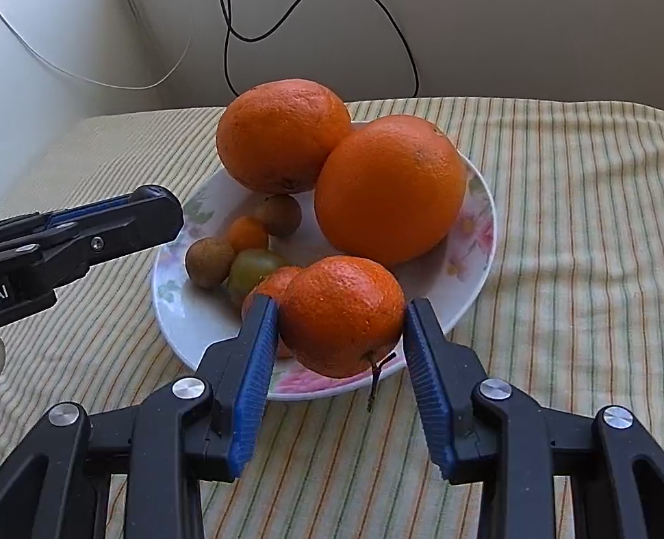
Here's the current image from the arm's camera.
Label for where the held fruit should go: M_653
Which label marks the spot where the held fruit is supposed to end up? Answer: The label is M_653.
what is the distance from camera to the white floral plate at (478, 208) minus the distance to the small tangerine at (342, 313)
No need to be exact. Tell me briefly. Answer: Estimated 8 cm.
Could you check which is nearer to the camera, pixel (602, 437) or the green grape at (255, 265)? Tell me briefly. Answer: Pixel (602, 437) is the nearer one.
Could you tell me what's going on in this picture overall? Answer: A dark gripper with blue pads is closing around an orange citrus fruit with a bit of stem hanging from it. Behind it, a white dish with a pink floral pattern holds two large orange fruits and several smaller ones in orange, brown and green. Everything rests on a striped surface beside a pale wall with some thin cables near it.
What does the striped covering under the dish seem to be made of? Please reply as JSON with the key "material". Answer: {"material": "fabric"}
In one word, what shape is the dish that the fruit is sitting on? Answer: Round
Depth to pixel (219, 4), please. No need to be exact. Tell me briefly. Answer: About 46 cm.
Is pixel (444, 391) more in the foreground than pixel (242, 46)? Answer: yep
